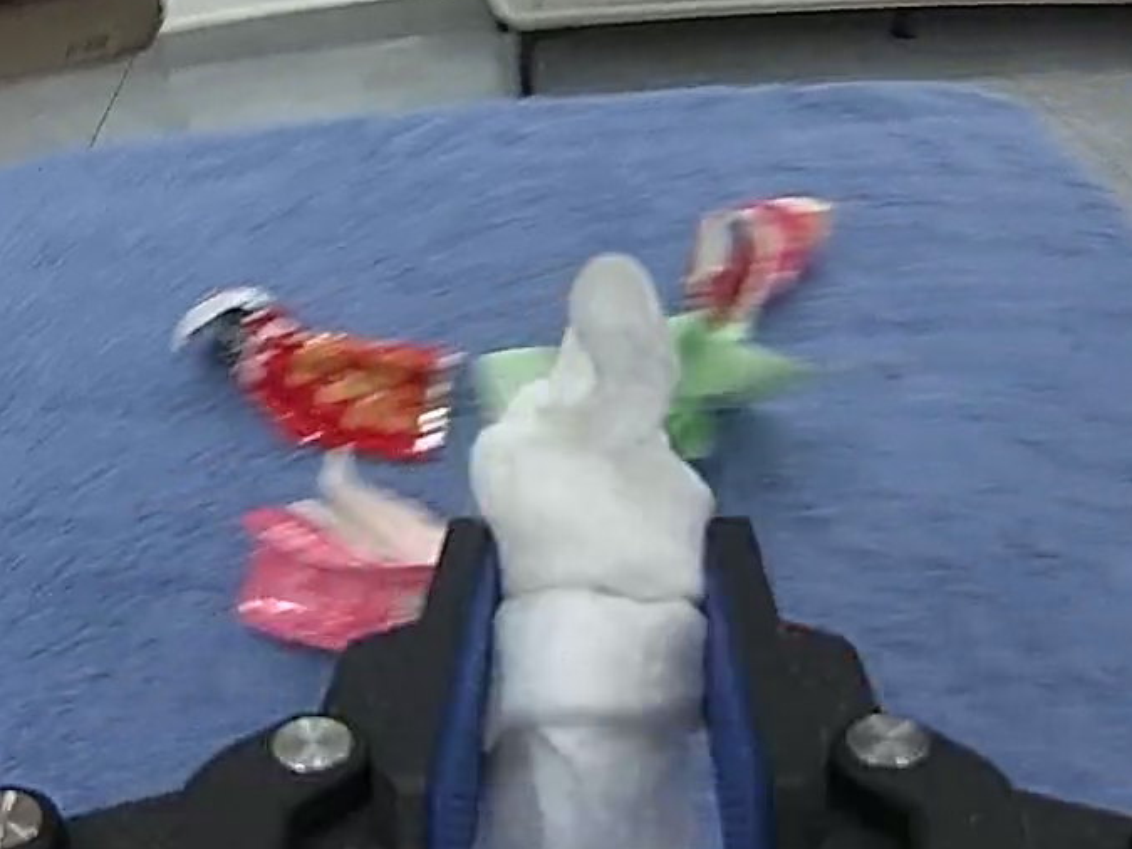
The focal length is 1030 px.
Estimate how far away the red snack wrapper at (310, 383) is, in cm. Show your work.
Actual size ≈ 3.8 cm
Edge pixels: (293, 440), (327, 331)
Size in the image = √((327 - 293)² + (440 - 331)²) = 114 px
Depth = focal length · actual size / size in the image = 1030 · 3.8 / 114 = 34.3 cm
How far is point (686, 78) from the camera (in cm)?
168.1
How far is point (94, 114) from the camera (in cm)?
165.7
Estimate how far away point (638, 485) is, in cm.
12.0
